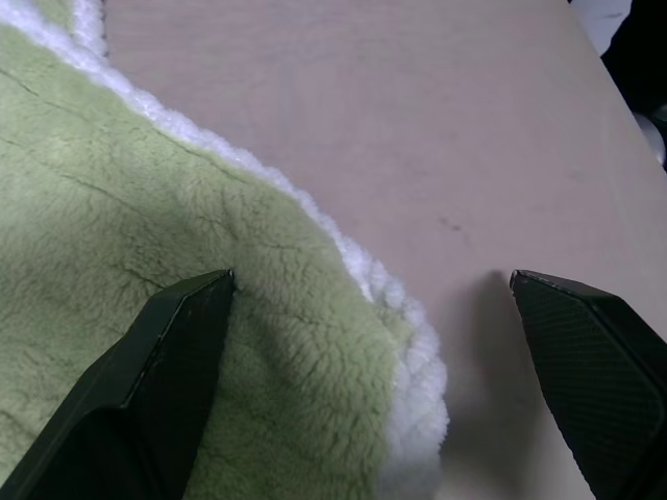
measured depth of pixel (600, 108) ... 135 mm
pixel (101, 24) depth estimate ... 128 mm
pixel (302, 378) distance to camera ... 80 mm
